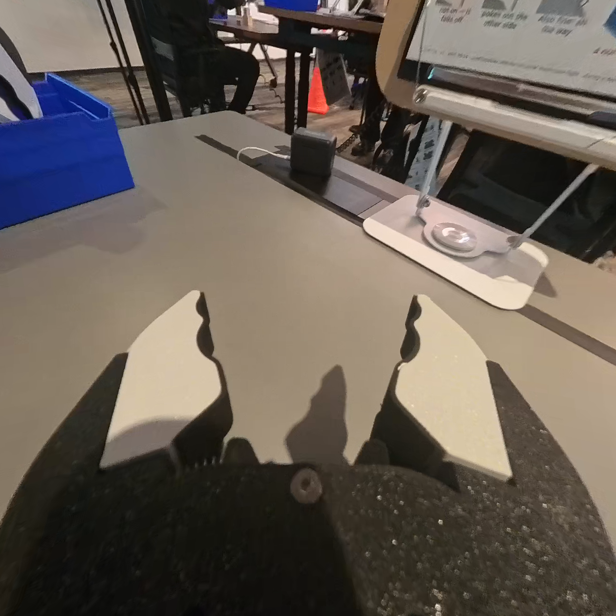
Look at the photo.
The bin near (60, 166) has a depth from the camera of 317 mm.
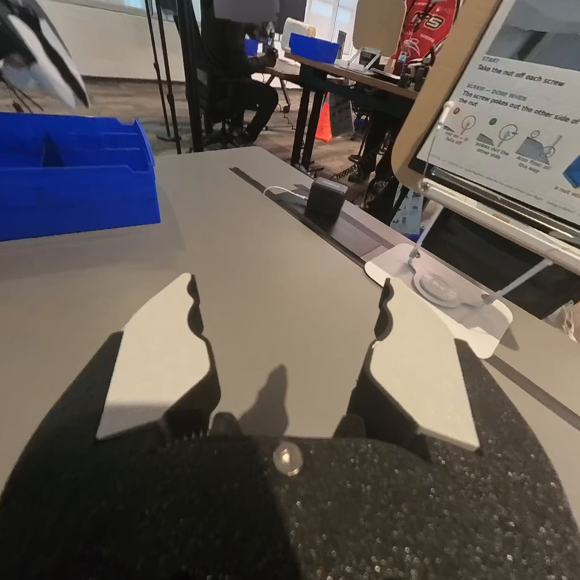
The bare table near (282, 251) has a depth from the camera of 433 mm.
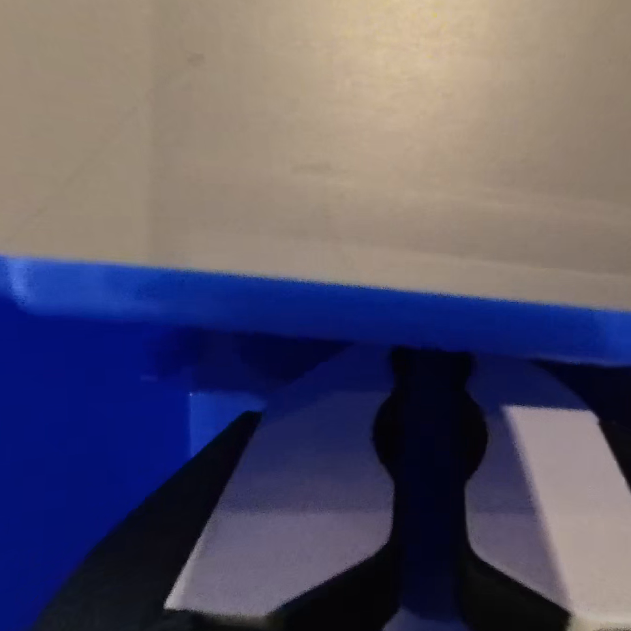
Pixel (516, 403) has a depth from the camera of 91 mm.
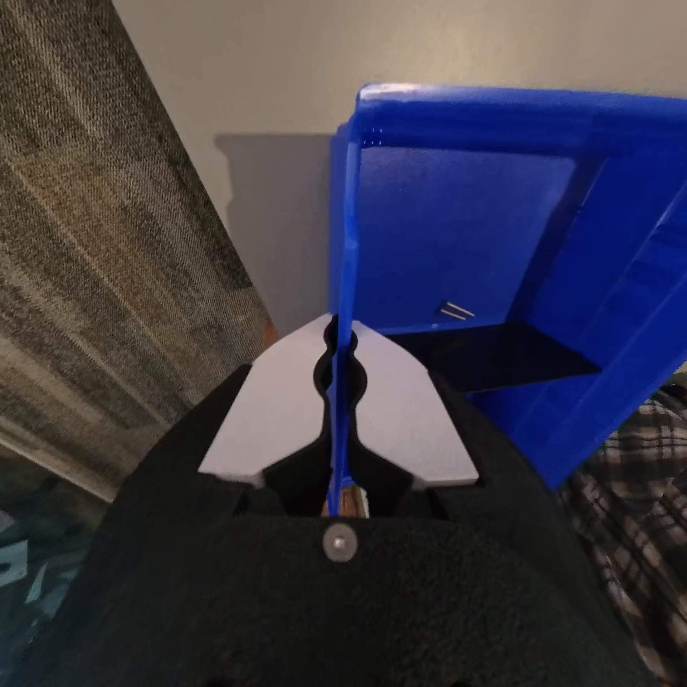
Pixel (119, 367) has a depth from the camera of 1114 mm.
